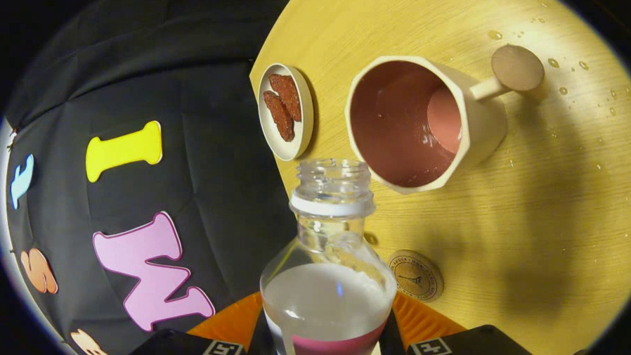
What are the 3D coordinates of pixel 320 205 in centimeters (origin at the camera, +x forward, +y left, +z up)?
(8.7, -0.2, -1.2)

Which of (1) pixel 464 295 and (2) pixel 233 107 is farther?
(2) pixel 233 107

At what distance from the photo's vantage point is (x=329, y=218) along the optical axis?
0.087 m

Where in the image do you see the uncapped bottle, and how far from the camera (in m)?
(327, 285), 0.082 m

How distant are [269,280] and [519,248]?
0.229m

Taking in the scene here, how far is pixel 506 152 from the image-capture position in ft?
0.489

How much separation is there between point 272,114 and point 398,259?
0.396m

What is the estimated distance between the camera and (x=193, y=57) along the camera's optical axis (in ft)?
2.160

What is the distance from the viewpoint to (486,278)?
184mm

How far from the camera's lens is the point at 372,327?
76 millimetres

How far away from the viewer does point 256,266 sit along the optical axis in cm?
56.7

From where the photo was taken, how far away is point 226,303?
49.6 cm

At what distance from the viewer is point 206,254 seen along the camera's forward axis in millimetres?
529

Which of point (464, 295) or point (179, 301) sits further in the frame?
point (179, 301)

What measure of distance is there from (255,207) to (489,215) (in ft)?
1.861

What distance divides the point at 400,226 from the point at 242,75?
2.693 ft

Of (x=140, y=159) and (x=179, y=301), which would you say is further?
(x=140, y=159)

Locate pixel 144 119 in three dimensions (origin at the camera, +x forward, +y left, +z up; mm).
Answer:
(572, 557, 228)
